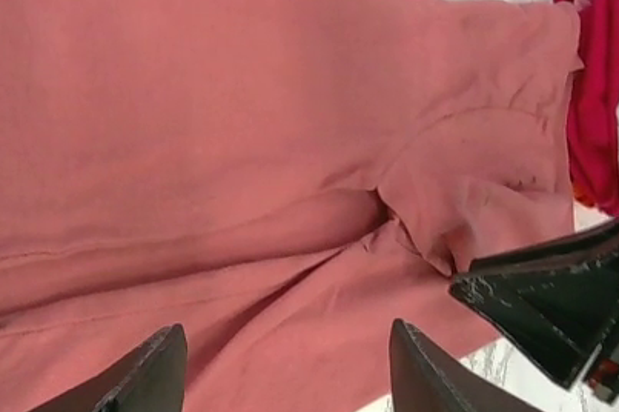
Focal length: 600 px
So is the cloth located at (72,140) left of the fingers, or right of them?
left
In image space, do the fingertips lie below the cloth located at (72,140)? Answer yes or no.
yes
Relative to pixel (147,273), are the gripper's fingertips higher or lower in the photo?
lower
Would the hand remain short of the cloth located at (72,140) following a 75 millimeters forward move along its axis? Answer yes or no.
yes
